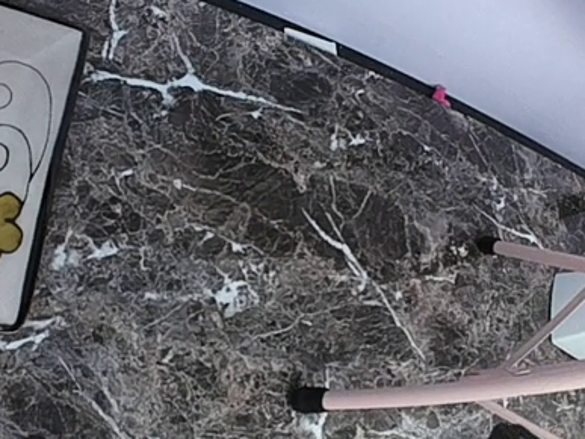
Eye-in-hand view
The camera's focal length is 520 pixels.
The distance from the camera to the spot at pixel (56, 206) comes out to 30 centimetres.
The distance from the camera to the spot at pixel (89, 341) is 29 centimetres.
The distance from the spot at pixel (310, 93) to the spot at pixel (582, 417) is 53 centimetres.
